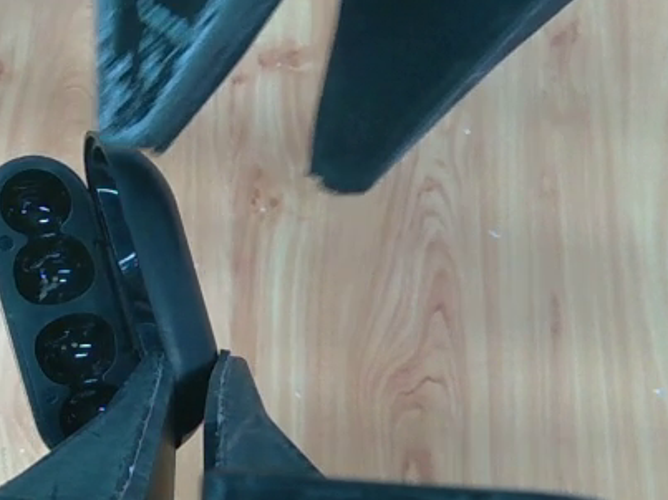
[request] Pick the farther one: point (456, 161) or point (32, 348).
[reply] point (456, 161)
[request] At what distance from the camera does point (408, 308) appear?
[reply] 40.7cm
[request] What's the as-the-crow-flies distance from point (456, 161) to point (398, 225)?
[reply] 5.6cm
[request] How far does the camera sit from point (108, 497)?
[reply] 7.4cm
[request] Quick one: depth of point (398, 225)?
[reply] 42.1cm
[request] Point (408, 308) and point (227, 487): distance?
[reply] 37.7cm
